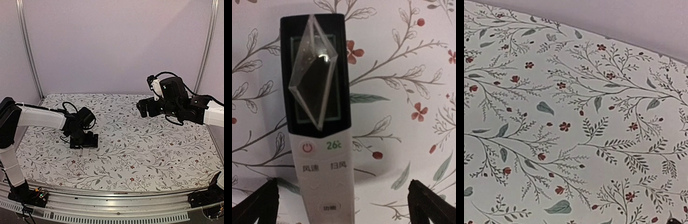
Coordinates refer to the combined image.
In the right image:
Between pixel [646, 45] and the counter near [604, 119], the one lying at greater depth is pixel [646, 45].
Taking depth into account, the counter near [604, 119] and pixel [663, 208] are 16.3 centimetres apart.
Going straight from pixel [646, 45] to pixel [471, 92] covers 35.5 centimetres.
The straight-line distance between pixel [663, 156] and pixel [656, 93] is 12.1 centimetres.
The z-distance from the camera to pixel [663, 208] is 34.7 centimetres.
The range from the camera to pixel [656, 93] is 46.1 centimetres.
